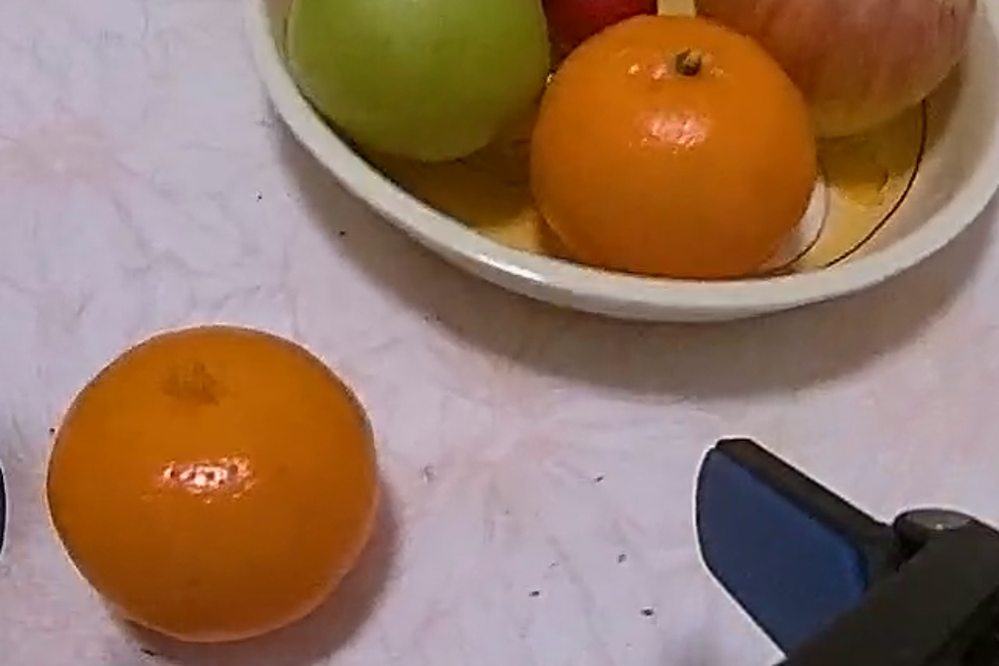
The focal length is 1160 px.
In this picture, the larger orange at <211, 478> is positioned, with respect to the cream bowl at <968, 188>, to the left.
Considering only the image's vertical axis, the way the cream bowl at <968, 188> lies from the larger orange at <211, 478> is up.
